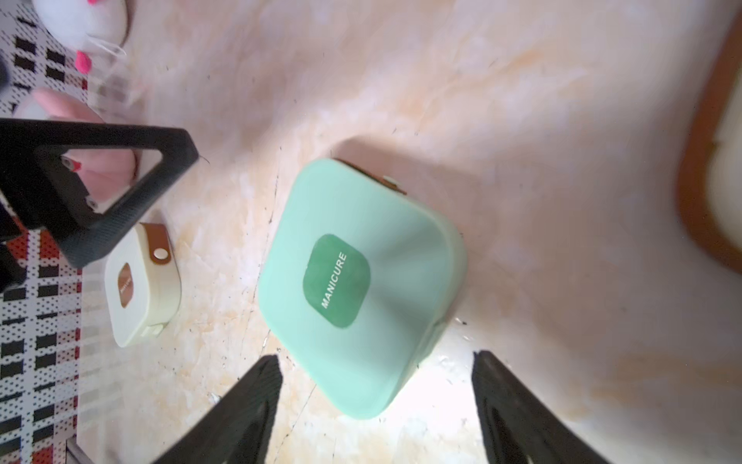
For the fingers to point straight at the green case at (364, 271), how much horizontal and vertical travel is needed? 0.4 centimetres to the left and 1.5 centimetres up.
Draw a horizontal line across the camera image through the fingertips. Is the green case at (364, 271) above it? Yes.
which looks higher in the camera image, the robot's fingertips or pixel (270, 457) The robot's fingertips.
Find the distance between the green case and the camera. About 12.5 centimetres.
